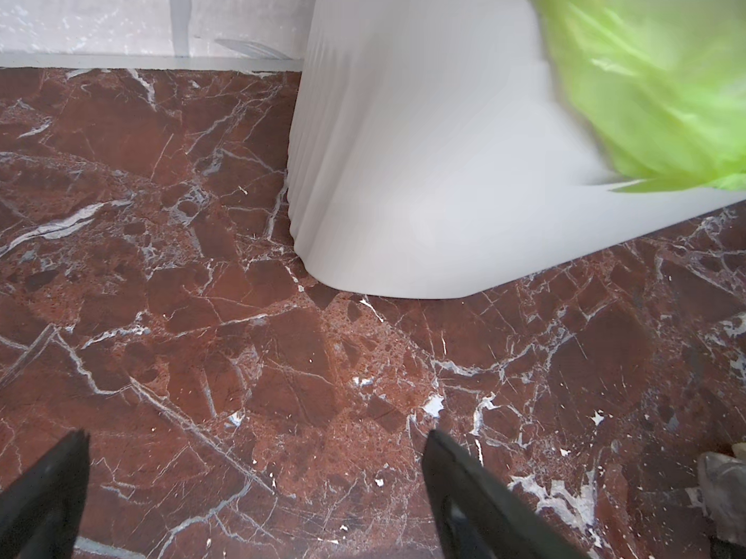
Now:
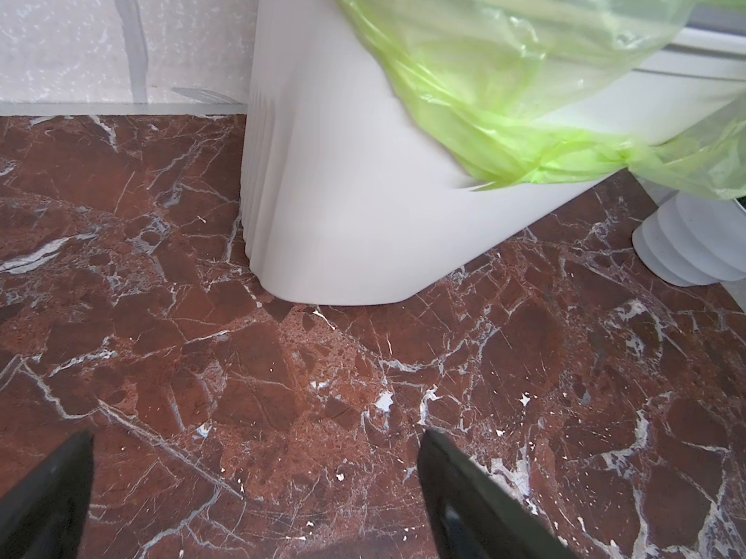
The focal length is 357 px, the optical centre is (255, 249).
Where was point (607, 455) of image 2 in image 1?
[692, 490]
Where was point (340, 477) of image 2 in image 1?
[380, 482]
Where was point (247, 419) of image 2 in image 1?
[282, 411]
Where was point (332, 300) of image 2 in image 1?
[383, 290]
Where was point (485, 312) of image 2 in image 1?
[558, 315]
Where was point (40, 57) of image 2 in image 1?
[76, 1]
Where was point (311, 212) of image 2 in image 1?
[380, 199]
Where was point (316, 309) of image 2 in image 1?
[364, 298]
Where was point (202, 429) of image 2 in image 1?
[235, 417]
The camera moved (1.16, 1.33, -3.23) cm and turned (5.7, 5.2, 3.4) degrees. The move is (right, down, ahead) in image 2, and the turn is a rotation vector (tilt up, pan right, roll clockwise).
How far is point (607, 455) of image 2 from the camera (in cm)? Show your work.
Match in image 1: (692, 490)
Lens distortion: small, but non-square pixels can throw off triangulation
Estimated depth ≈ 35.7 cm
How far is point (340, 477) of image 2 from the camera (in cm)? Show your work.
Match in image 1: (380, 482)
Lens distortion: small, but non-square pixels can throw off triangulation
Estimated depth ≈ 30.7 cm
